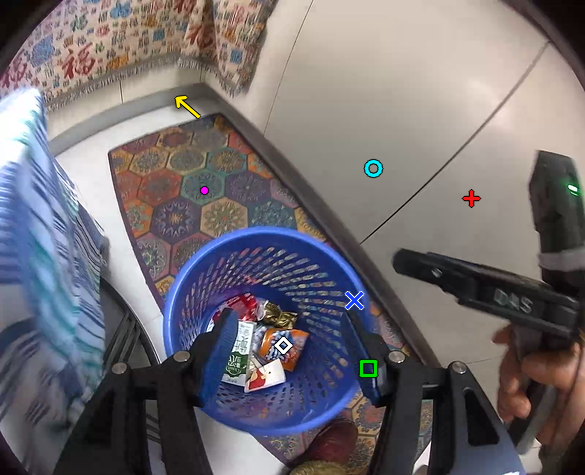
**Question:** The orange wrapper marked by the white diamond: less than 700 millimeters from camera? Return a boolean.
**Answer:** true

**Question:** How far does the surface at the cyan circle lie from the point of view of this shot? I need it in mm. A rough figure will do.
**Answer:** About 392 millimeters from the camera.

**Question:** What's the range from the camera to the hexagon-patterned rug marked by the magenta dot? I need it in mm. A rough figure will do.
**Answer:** Approximately 577 millimeters.

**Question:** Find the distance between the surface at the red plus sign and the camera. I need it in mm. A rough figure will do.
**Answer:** Close to 261 millimeters.

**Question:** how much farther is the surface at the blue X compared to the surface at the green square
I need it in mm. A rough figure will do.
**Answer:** I'd say 219 millimeters.

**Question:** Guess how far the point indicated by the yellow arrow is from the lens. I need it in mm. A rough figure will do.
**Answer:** Approximately 688 millimeters.

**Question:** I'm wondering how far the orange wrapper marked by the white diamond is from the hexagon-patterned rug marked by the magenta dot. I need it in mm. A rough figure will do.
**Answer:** They're about 452 millimeters apart.

